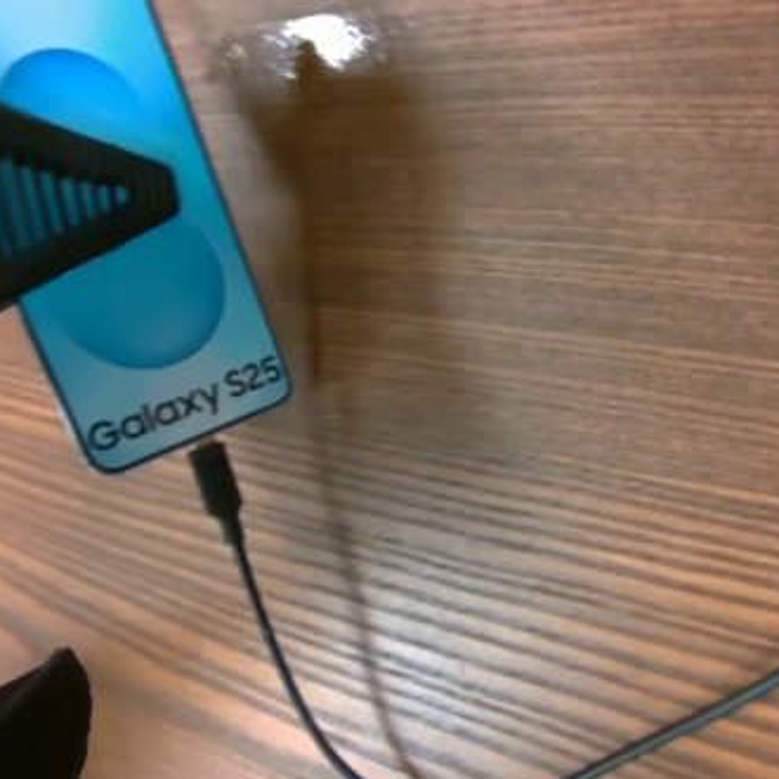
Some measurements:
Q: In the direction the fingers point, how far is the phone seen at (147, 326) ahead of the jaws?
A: 14 cm
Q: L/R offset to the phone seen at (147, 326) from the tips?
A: left 9 cm
